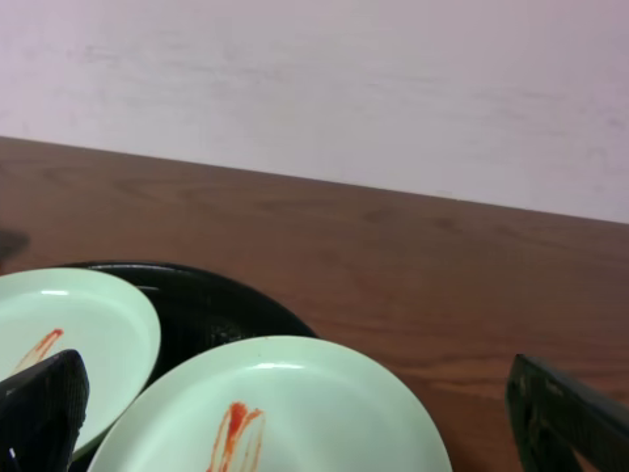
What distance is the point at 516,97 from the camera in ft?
1.766

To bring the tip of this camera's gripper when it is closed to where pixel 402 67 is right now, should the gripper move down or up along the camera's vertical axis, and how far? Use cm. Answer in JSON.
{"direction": "up", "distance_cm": 24.4}

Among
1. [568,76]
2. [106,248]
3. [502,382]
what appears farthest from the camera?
[568,76]

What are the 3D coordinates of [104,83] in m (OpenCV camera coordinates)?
(-0.302, -0.219, 0.590)

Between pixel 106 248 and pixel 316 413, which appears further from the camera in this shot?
pixel 106 248

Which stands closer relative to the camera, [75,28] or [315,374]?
[315,374]

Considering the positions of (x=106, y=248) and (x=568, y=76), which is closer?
(x=106, y=248)

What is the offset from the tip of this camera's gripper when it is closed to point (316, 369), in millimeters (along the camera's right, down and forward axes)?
(7, 54, 188)

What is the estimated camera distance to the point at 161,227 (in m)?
0.467

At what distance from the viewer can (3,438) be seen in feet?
0.219

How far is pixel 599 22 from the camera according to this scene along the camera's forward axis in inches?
19.42

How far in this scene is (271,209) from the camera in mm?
530

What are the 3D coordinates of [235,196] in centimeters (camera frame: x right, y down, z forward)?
(-10.4, -5.3, 55.3)

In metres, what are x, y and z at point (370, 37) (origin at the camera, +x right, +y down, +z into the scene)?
(0.067, -0.243, 0.521)

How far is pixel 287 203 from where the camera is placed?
545 mm

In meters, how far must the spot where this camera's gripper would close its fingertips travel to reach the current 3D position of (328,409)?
0.186

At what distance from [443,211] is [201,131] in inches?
14.02

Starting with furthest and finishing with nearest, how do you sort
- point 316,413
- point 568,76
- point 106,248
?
point 568,76, point 106,248, point 316,413

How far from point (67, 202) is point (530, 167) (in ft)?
1.936

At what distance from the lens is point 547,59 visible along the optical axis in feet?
1.692

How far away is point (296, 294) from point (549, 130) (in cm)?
40.1

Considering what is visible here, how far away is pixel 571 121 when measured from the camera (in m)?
0.546

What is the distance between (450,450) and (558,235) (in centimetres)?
38.2

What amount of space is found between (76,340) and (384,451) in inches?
9.00

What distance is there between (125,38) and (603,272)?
0.654 m

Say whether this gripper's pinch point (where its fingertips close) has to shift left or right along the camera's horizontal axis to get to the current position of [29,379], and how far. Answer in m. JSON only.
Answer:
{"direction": "left", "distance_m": 0.049}

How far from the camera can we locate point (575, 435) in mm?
76
